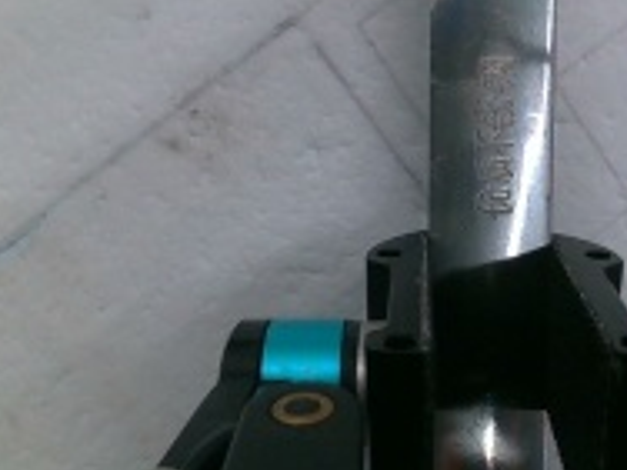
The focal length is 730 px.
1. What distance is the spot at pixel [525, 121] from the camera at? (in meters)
Maybe 0.087m.
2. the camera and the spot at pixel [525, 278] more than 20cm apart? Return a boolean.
false
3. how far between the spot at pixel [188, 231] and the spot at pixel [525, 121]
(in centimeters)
Roughly 5.8cm.
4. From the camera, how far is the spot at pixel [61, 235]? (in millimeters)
Depth: 123mm.
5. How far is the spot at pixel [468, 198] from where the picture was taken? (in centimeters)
Approximately 8.9cm.
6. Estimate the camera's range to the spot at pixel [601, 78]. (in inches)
About 4.3in from the camera.
